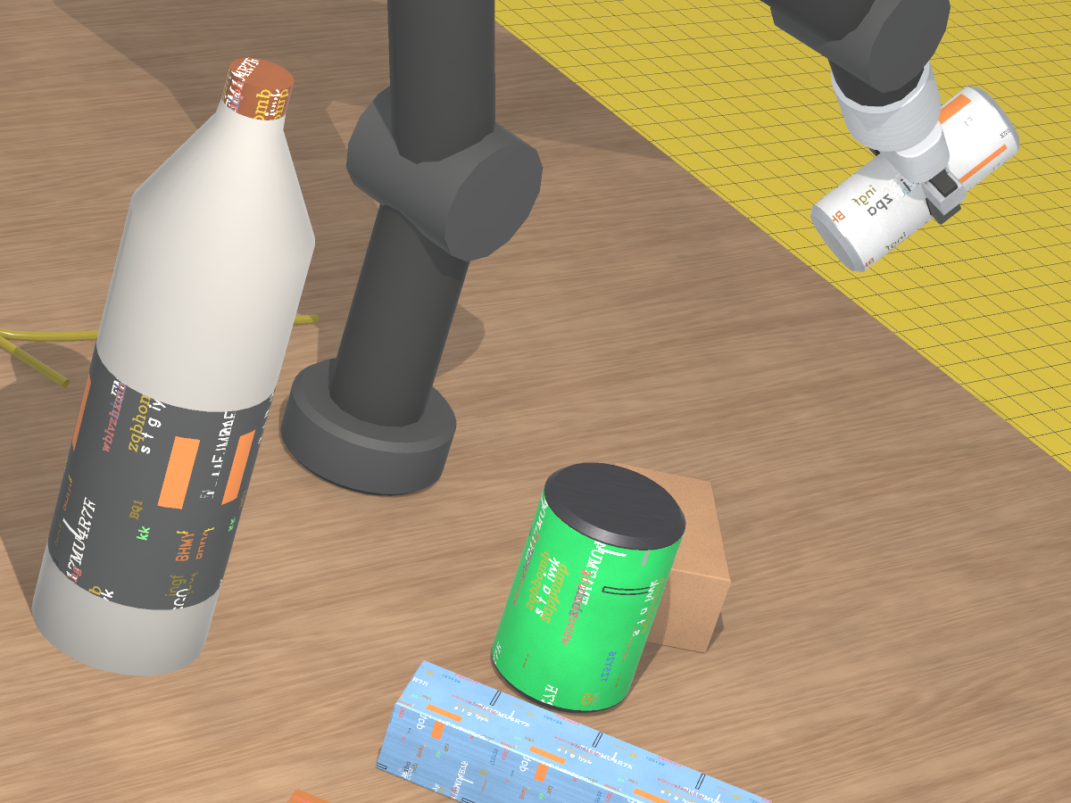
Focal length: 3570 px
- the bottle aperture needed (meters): 0.09
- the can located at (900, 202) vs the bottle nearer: bottle
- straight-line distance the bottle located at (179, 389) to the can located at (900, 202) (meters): 0.72
